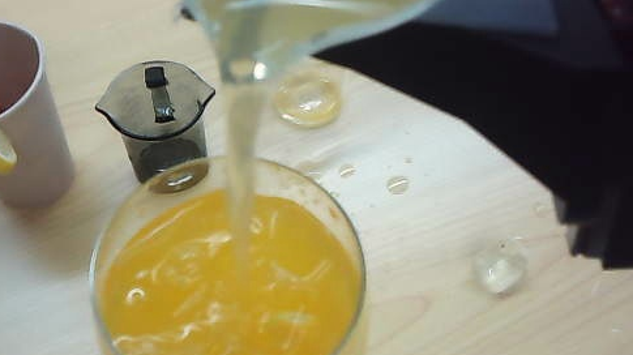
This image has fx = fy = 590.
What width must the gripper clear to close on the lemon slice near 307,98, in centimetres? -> I'd put it at 4.7 centimeters.
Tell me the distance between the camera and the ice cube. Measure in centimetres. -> The ice cube sits about 35.4 centimeters away.
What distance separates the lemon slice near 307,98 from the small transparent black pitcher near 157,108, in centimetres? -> I get 10.8 centimeters.
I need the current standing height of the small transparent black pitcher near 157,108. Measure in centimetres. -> I'd say 6.1 centimeters.
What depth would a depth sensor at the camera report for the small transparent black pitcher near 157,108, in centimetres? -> The depth is 38.1 centimeters.
